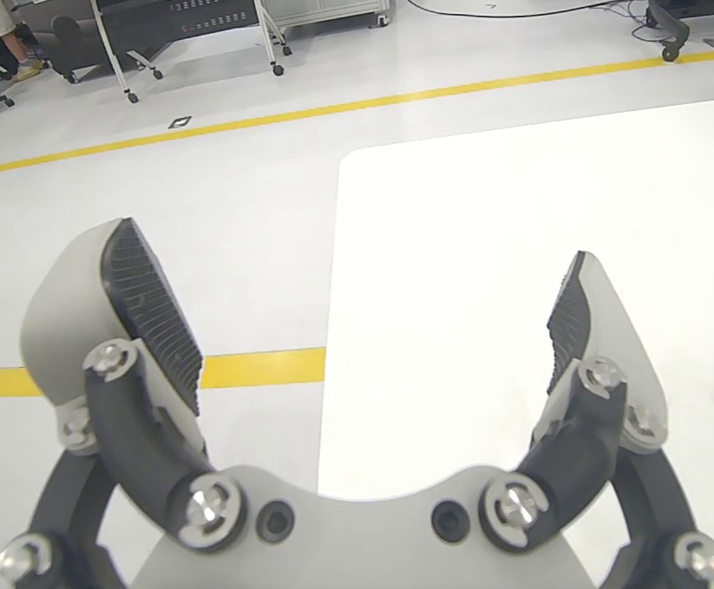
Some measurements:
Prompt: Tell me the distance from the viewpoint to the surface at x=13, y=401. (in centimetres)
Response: About 137.4 centimetres from the camera.

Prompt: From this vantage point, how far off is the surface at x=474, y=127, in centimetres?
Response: It's 176.2 centimetres away.

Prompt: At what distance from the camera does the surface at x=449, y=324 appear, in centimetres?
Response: Approximately 33.2 centimetres.

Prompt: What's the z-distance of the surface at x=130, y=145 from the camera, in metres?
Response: About 2.308 metres from the camera.

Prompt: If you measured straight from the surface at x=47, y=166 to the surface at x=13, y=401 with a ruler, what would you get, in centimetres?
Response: Close to 164.7 centimetres.

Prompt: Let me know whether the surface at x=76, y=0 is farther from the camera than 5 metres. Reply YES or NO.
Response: NO

